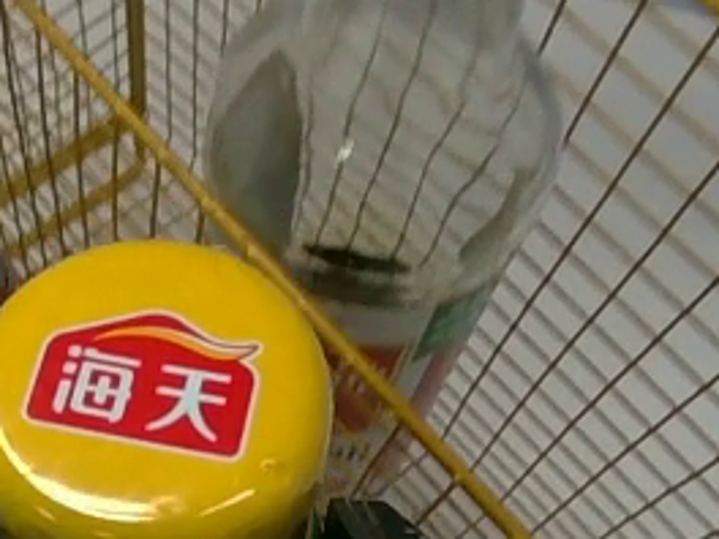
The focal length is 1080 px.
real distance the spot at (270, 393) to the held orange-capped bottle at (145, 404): 0.4 in
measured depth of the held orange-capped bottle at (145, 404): 3.6 in
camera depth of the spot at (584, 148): 18.0 in
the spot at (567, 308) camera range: 16.5 in
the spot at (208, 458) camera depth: 3.5 in
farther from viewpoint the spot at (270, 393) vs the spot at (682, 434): The spot at (682, 434)
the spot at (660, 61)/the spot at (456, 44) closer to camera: The spot at (456, 44)
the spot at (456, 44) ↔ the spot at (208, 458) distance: 4.0 in
